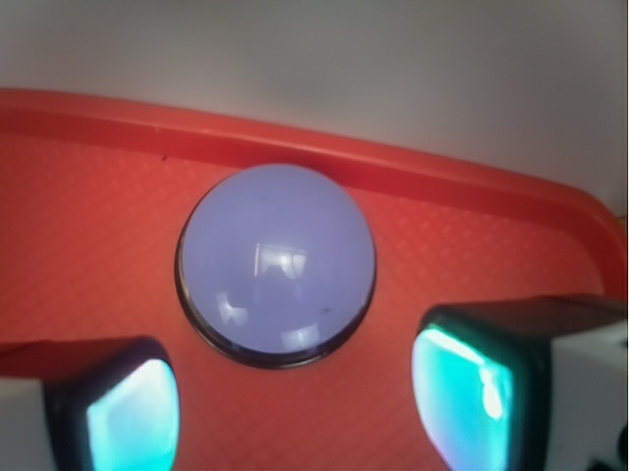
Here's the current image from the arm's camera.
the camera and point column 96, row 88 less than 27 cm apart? Yes.
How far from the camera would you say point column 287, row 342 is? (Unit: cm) 11.1 cm.
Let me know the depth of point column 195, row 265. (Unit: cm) 11.4 cm.
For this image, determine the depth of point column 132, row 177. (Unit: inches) 6.1 in.
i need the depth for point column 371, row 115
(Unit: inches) 5.6 in.
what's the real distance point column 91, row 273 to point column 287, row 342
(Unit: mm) 98 mm.
